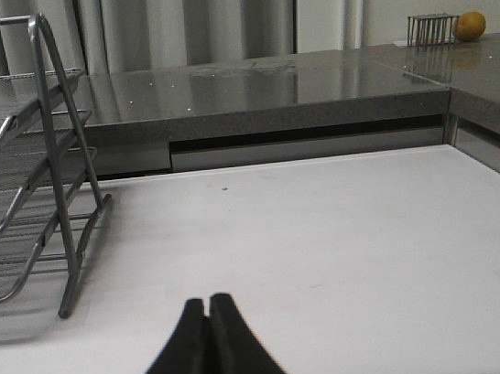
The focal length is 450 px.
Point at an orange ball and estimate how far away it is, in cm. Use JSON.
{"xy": [468, 25], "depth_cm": 115.8}
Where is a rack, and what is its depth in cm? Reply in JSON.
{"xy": [51, 136], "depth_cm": 44.5}
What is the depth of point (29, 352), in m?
0.392
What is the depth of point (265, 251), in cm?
50.4
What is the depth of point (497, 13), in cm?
128.0
